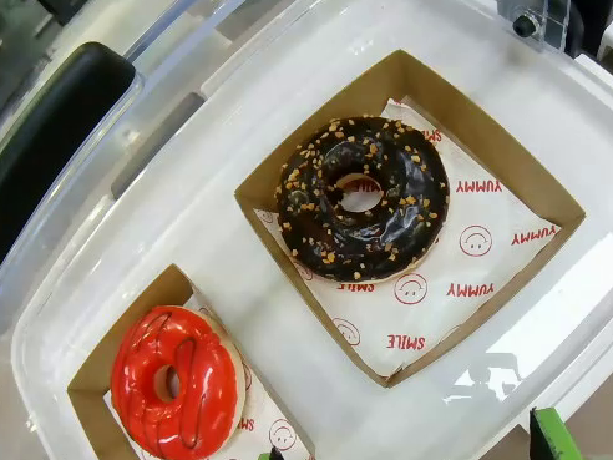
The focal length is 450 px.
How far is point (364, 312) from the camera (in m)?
0.23
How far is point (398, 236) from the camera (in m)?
0.22
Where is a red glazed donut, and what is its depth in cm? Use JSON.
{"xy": [182, 428], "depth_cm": 23.0}
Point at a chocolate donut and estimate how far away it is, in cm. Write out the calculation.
Pixel: (345, 246)
Edges: (278, 207), (447, 189)
Size in pixels = √((447 − 278)² + (207 − 189)²) = 170 px
Actual size ≈ 8.8 cm
Depth = focal length × actual size / size in pixels = 450 × 8.8 / 170 = 23.3 cm
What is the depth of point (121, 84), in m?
0.07
